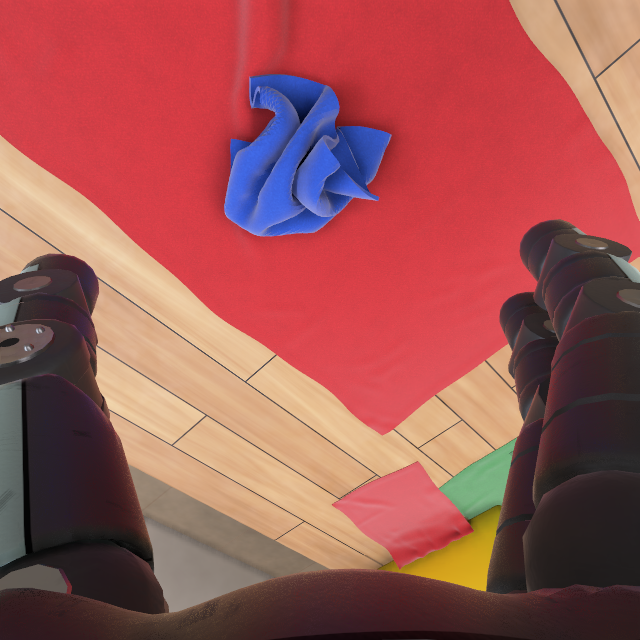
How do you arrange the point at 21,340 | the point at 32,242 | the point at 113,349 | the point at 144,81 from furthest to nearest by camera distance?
the point at 113,349 → the point at 32,242 → the point at 144,81 → the point at 21,340

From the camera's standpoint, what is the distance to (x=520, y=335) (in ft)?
0.459

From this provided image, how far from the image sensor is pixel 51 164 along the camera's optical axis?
45.6 cm

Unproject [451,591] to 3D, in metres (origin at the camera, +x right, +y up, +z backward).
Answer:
(0.012, -0.025, -0.036)

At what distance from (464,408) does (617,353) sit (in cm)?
66.4

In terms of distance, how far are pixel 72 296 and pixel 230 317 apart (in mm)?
453

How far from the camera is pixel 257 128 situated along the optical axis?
44.5 centimetres

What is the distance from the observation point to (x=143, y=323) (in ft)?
1.869

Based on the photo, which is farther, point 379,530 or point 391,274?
point 379,530

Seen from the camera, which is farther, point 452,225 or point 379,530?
point 379,530

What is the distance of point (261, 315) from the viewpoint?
57.0 centimetres

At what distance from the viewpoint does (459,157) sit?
0.472 metres

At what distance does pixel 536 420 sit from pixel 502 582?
4.5 cm

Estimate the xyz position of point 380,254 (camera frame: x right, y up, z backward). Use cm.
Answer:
(8.2, 8.9, -53.1)

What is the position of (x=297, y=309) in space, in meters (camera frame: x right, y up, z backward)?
(-0.033, 0.015, -0.568)

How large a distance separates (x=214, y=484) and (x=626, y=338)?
79.5 cm

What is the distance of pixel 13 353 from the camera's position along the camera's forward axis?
0.083 metres

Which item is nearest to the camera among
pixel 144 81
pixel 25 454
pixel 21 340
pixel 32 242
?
pixel 25 454

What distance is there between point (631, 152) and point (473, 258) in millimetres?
218

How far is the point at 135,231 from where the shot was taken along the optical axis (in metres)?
0.500

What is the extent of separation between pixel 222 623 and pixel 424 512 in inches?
35.94

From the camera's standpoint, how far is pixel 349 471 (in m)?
0.752

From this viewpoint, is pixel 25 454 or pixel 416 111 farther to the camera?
pixel 416 111
